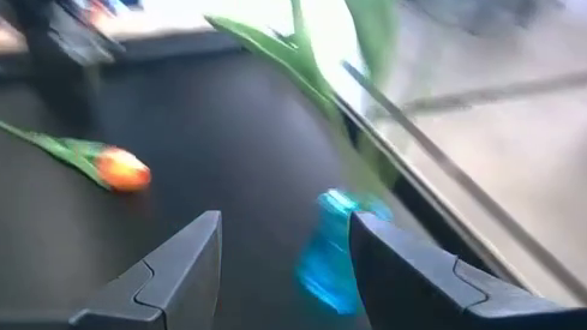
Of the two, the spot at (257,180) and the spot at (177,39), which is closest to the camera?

The spot at (257,180) is closer to the camera.

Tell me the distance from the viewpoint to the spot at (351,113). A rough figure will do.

Estimated at 55 centimetres.

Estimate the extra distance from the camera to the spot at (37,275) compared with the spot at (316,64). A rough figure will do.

Around 9 centimetres, I think.

